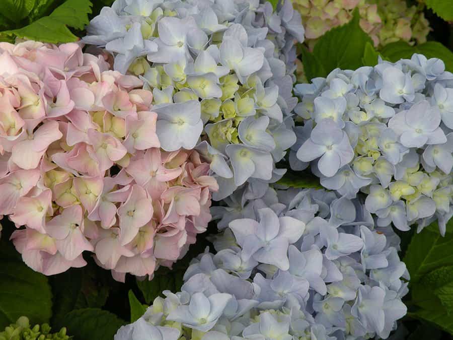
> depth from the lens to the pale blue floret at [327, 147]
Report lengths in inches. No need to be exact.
~26 inches
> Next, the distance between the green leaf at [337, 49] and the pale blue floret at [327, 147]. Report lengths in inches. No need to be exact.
~8 inches
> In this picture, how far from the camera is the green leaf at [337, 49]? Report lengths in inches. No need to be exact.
~33 inches
